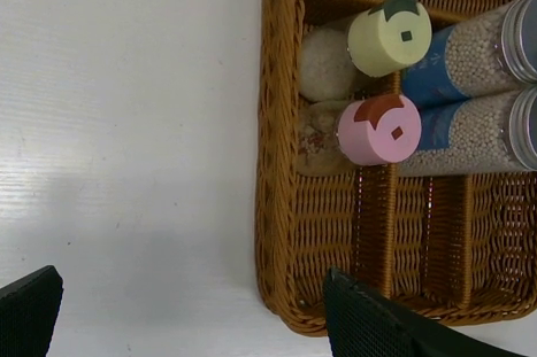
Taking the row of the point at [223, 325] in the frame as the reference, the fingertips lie above it.
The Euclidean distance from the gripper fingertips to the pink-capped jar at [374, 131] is 0.205m.
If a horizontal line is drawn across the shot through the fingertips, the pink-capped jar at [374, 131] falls above it.
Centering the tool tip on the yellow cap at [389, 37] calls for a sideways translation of 0.126m right.
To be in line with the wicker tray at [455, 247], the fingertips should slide 0.234m right.
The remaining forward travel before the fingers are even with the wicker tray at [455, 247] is 0.165m.
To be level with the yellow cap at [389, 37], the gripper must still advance 0.205m.
